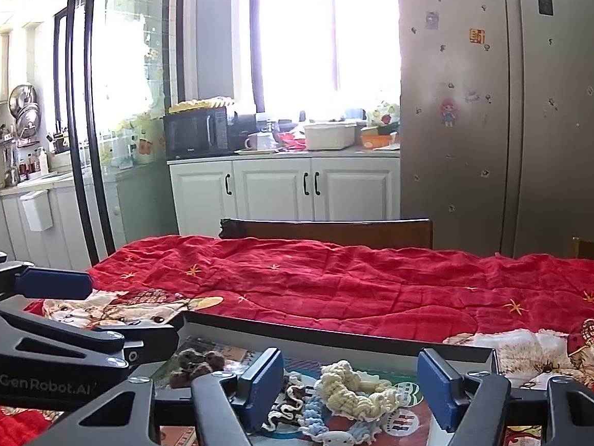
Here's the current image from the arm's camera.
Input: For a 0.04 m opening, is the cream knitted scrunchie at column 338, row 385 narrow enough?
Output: no
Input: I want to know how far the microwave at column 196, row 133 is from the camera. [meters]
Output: around 1.900 m
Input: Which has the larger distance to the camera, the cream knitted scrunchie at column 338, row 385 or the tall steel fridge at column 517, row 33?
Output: the tall steel fridge
